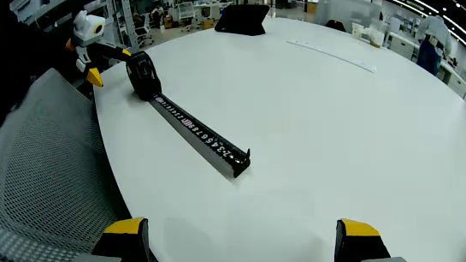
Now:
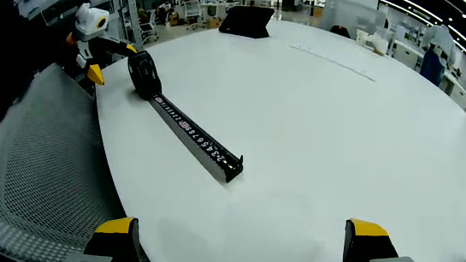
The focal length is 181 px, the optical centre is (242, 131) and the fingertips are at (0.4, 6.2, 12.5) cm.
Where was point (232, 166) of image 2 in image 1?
[239, 161]
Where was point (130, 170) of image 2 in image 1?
[133, 171]
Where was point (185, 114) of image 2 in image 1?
[187, 112]
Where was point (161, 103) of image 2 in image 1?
[161, 102]
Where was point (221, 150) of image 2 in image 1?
[226, 145]
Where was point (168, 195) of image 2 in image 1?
[174, 194]
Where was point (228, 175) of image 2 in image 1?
[236, 170]
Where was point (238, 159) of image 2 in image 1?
[245, 153]
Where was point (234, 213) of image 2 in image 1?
[243, 208]
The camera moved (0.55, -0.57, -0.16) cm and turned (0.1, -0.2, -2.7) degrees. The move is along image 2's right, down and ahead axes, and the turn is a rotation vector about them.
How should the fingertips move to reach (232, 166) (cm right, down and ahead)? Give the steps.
Same point in image 1: (239, 161)
Lens distortion: small
Without the rotation = (239, 161) rotated by (-0.1, 0.2, 2.7) degrees = (238, 161)
Disparity in x = 238 - 232 = 6 px, too small to triangulate
Estimated depth ≈ 18.1 cm
Right of the camera = (x - centre x) × depth / focal length = (232 - 242) × 18.1 / 181 = -1.0 cm
Down from the camera = (y - centre y) × depth / focal length = (166 - 131) × 18.1 / 181 = 3.5 cm
Offset = (right, down, depth) - fingertips = (-1.0, 3.5, 18.1) - (0.4, 6.2, 12.5) = (-1.4, -2.7, 5.6) cm
Between the fingers? no
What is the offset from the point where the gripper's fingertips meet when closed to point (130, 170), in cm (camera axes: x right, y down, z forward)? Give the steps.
Same point in image 1: (133, 171)
Lens distortion: too large to triangulate
Estimated depth ≈ 18.5 cm
Right of the camera ≈ -13.5 cm
Down from the camera ≈ 4.8 cm
Offset = (right, down, depth) - fingertips = (-13.5, 4.8, 18.5) - (0.4, 6.2, 12.5) = (-13.9, -1.4, 6.0) cm
Between the fingers? no
